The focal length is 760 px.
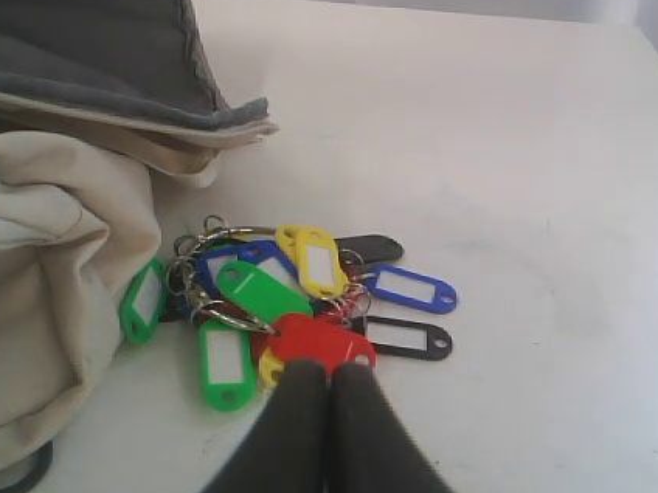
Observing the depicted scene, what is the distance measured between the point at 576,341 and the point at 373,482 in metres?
0.30

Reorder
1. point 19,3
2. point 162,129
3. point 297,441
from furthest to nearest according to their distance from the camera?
1. point 19,3
2. point 162,129
3. point 297,441

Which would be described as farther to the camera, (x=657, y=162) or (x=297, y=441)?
(x=657, y=162)

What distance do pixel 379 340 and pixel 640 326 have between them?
131 mm

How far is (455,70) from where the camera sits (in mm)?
597

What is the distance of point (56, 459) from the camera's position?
0.30m

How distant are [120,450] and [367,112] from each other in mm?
306

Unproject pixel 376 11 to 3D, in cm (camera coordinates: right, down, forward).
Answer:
(4.3, -21.2, 68.2)

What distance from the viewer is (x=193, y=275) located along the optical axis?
35.4 centimetres

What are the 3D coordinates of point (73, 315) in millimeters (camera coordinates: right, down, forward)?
(-98, 27, 297)

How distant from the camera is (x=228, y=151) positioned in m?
0.48

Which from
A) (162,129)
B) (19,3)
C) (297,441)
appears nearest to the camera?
(297,441)

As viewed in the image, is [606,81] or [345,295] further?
[606,81]

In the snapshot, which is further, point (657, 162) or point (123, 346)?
point (657, 162)

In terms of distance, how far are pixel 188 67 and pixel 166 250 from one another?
0.13 m

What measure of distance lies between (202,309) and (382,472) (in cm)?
26.5

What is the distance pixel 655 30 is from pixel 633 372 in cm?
54.6

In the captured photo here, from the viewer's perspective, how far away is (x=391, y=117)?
1.732 feet

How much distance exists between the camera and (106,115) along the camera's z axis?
306mm

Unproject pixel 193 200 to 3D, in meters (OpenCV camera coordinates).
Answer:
(-0.077, -0.026, 0.435)

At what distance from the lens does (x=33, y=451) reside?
0.974ft

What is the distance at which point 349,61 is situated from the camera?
0.60 meters

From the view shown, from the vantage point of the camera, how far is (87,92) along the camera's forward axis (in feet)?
1.00
